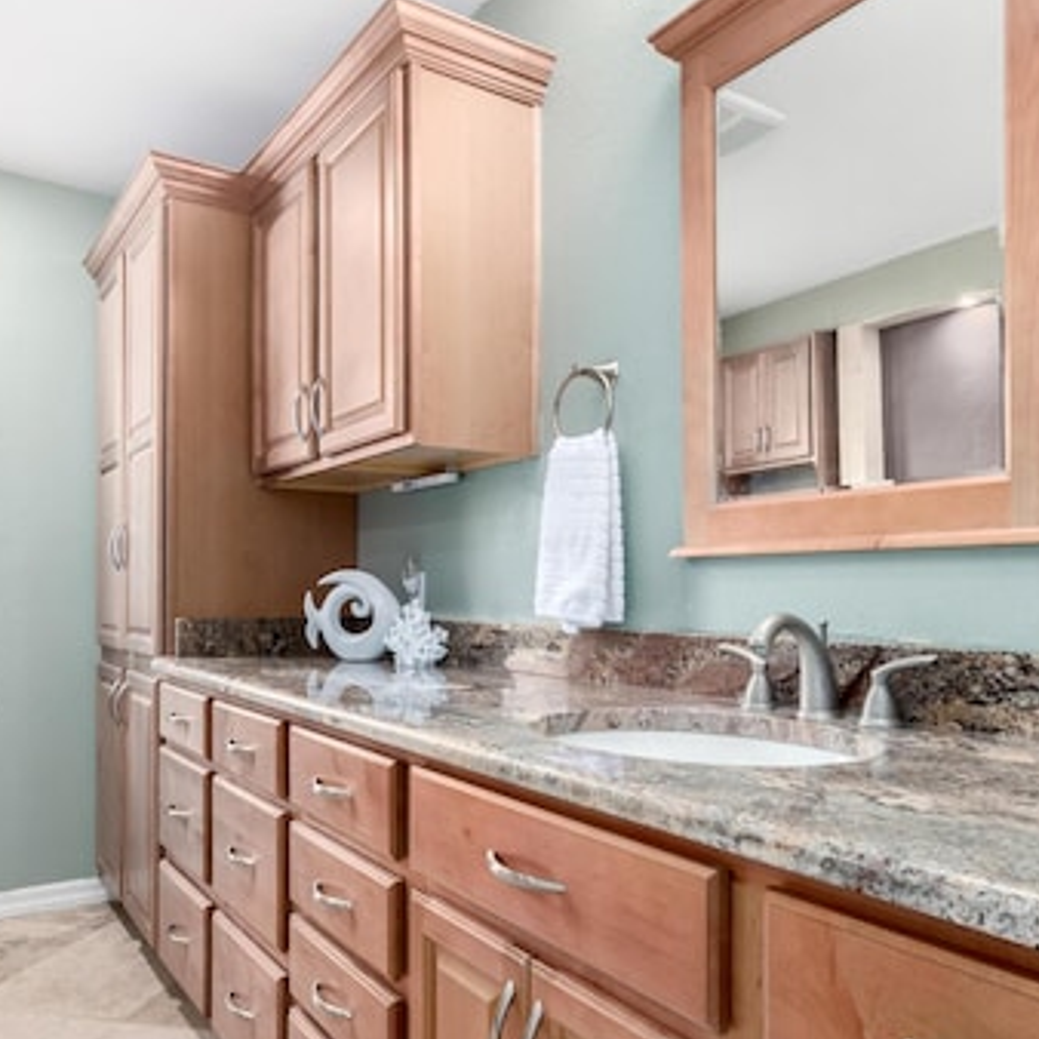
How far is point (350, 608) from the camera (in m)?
2.396
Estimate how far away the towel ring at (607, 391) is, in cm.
185.7
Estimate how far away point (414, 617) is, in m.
2.230
